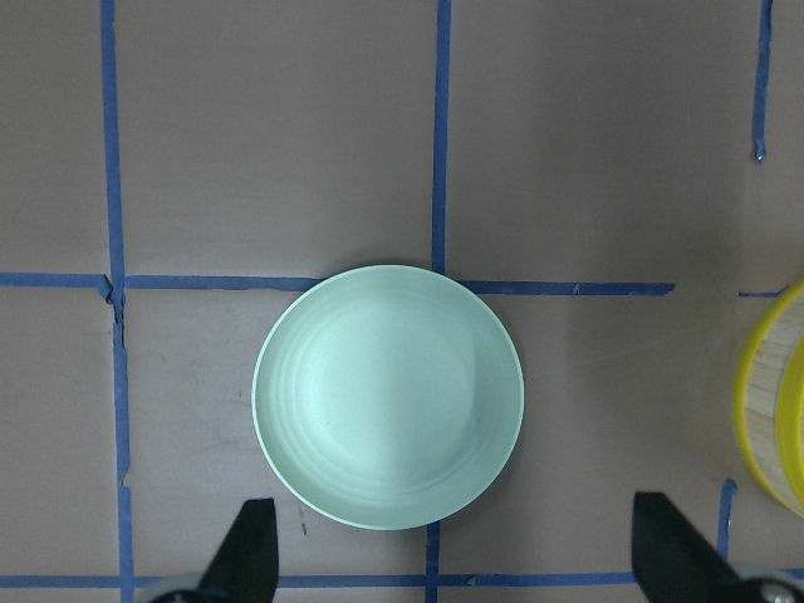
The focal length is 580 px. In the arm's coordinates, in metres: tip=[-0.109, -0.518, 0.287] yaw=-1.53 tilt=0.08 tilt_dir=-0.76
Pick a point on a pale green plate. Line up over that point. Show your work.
Pale green plate: pixel (390, 390)
Spot straight below the gripper: (402, 358)
Error right in the picture ≈ -0.010 m
Error up in the picture ≈ -0.025 m
Picture right, in the arm's axes = (cos(yaw), sin(yaw)) = (cos(-1.53), sin(-1.53)) = (0.041, -0.999)
Picture up, in the arm's axes = (-sin(yaw), cos(yaw)) = (0.999, 0.041)
Move = error right × picture right + error up × picture up = -0.010 × (0.041, -0.999) + (-0.025) × (0.999, 0.041) = (-0.025, 0.009) m
New position = tip + move = (-0.109, -0.518) + (-0.025, 0.009) = (-0.134, -0.509) m
Distance to move = √((-0.025)² + 0.009²) = 0.027 m
Already lined up (within 0.02 m)? 0.027 ≥ 0.02, so no
